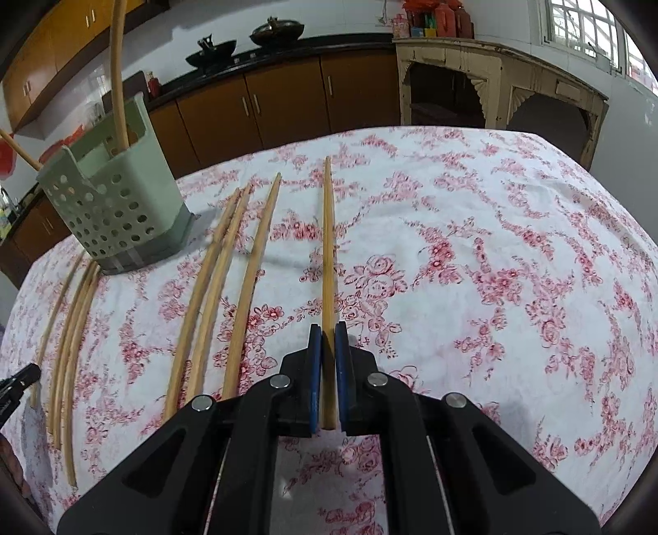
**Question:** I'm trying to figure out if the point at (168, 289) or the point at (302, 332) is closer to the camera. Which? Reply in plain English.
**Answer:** The nearer one is the point at (302, 332).

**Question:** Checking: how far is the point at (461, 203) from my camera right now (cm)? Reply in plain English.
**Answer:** The camera is 19.9 cm from the point at (461, 203).

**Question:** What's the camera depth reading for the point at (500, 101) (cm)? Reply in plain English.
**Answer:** 47.8 cm.

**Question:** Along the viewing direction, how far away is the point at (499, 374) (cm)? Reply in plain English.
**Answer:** I'd estimate 10.5 cm.

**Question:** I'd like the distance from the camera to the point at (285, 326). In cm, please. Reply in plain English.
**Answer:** It's roughly 14.3 cm from the lens.

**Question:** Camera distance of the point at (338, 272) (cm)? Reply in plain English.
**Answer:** That's 16.5 cm.

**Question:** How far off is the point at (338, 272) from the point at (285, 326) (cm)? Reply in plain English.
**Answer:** It comes to 4.9 cm.

